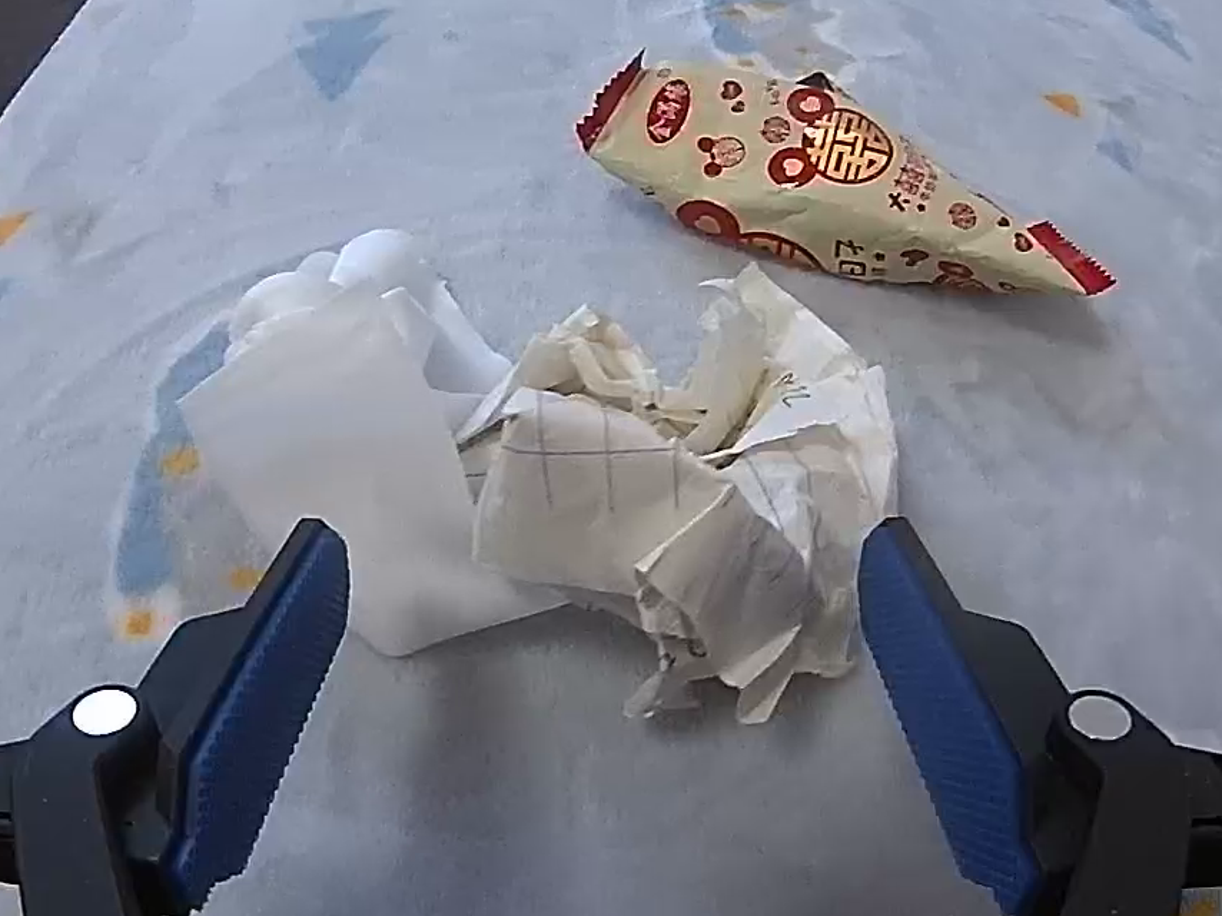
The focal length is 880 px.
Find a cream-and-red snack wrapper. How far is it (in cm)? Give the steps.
Location: (844, 179)
Edge pixels: (825, 273), (873, 118)
Apparent size = √((873 - 825)² + (273 - 118)²) = 162 px
Physical size ≈ 3.9 cm
Distance from the camera = focal length × physical size / apparent size = 880 × 3.9 / 162 = 21.2 cm
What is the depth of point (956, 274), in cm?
19.6
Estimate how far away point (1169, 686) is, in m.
0.136
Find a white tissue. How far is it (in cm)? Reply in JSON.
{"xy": [341, 412], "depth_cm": 13.7}
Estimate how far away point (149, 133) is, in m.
0.238
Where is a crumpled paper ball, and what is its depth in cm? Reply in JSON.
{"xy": [711, 487], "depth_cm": 10.7}
